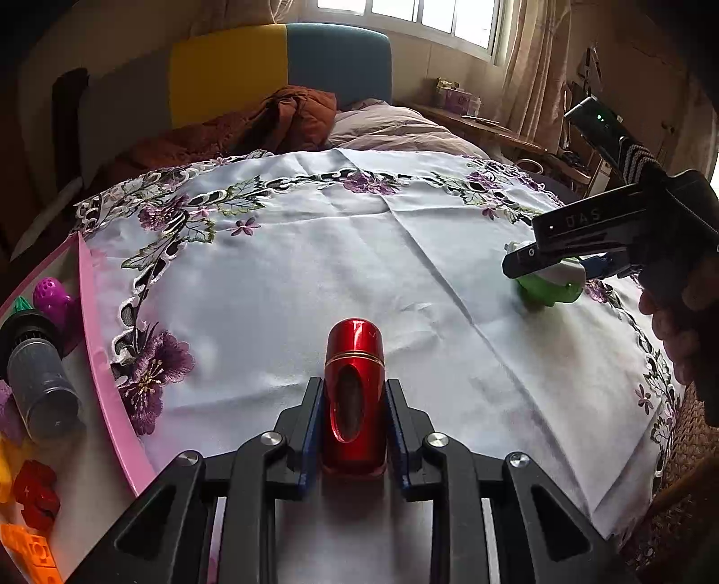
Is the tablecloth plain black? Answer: No, it's white with flowers.
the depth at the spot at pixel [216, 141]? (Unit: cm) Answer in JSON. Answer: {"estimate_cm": 46.7}
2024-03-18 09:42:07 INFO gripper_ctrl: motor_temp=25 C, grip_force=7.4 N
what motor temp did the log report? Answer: The log reported a motor temperature of 25 C.
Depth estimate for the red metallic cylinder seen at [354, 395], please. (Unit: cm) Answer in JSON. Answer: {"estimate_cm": 10.1}
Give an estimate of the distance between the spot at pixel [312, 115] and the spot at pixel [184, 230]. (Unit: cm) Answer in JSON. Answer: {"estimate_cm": 48.2}
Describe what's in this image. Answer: A black two-finger gripper holds a shiny red cylindrical object over a white floral-embroidered tablecloth, with a pink-rimmed tray of small items on the left and a second gripper on the right.
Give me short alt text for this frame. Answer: Grippers working over an embroidered tablecloth
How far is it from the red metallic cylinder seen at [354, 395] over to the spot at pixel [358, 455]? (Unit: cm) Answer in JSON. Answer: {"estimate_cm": 2.3}
